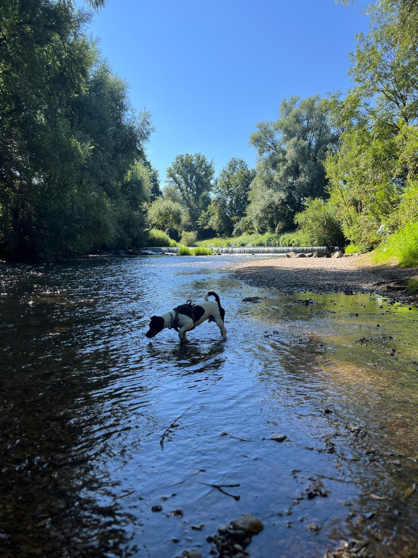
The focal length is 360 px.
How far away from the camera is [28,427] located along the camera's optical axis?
3881mm

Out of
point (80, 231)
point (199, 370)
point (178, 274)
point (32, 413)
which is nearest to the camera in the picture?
point (32, 413)

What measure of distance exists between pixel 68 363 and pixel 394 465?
16.3 feet

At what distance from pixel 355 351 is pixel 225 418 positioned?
342cm

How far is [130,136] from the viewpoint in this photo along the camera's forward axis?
132 feet

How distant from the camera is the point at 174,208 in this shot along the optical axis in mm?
65750

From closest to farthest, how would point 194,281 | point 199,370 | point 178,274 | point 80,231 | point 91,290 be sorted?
point 199,370, point 91,290, point 194,281, point 178,274, point 80,231

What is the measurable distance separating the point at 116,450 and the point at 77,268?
2320 cm

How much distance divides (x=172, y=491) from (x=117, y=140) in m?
41.5

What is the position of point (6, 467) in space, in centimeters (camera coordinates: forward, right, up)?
(316, -179, -167)

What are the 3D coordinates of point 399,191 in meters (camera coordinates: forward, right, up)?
(25.23, 13.45, 6.20)

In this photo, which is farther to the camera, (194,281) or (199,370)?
(194,281)

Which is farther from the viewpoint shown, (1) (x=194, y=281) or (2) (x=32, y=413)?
(1) (x=194, y=281)

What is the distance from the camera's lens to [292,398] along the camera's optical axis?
459cm

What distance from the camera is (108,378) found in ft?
17.6

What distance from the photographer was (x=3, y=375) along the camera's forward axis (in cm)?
549

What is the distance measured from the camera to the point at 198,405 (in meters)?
4.42

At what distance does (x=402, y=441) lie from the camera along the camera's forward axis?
3516 mm

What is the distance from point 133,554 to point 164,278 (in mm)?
17527

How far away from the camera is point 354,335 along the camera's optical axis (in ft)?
24.9

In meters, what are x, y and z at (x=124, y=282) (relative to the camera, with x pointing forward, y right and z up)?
(17.77, -4.20, -0.15)

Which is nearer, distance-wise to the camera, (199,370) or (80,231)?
(199,370)

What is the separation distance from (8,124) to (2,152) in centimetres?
157
